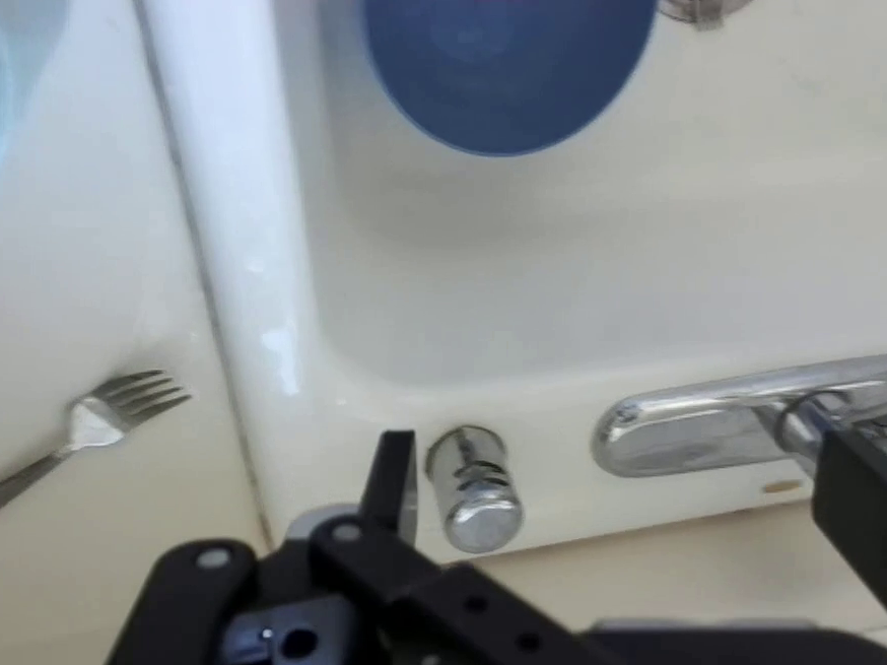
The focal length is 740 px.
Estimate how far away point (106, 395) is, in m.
0.349
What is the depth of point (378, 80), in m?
0.450
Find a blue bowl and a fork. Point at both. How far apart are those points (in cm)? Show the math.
Blue bowl: at (502, 72), depth ≈ 48.2 cm
Fork: at (133, 397), depth ≈ 35.2 cm
Offset in the image plane ≈ 27.3 cm
Depth offset = 48.2 - 35.2 = 13.0 cm
Distance = √(offset in the image plane² + depth offset²) = √(27.3² + 13.0²) = 30.2 cm
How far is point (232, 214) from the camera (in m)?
0.309
